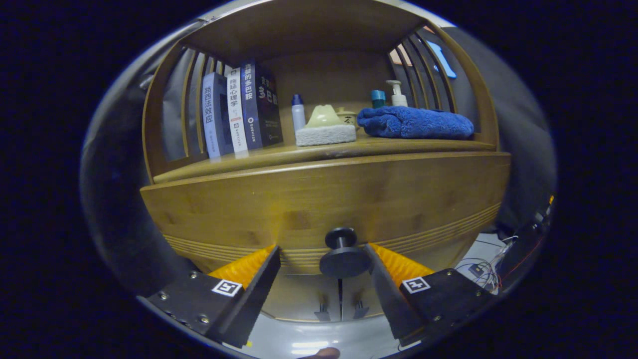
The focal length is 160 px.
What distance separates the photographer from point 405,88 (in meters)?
0.346

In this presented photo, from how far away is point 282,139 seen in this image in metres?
0.472

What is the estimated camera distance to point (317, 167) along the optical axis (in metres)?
0.122

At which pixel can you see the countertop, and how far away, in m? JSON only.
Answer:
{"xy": [279, 154], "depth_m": 0.140}

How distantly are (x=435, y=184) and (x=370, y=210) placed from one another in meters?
0.073

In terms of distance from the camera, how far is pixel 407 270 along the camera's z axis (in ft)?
0.285

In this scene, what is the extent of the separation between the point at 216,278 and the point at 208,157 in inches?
12.98

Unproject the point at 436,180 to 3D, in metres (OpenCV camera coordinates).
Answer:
(0.109, -0.007, 0.129)

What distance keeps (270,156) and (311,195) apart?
0.181 ft

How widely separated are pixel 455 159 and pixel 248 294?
21.1cm

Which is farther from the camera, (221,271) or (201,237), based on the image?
(201,237)

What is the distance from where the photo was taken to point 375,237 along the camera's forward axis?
0.488 feet

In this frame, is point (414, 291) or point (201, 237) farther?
point (201, 237)

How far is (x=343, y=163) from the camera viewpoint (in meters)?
0.122

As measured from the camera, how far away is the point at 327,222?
139 millimetres

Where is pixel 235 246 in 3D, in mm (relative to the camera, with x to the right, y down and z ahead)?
(-96, 75, 149)

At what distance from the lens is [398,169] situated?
0.407 ft

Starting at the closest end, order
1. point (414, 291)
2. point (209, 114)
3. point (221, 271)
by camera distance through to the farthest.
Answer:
point (414, 291)
point (221, 271)
point (209, 114)
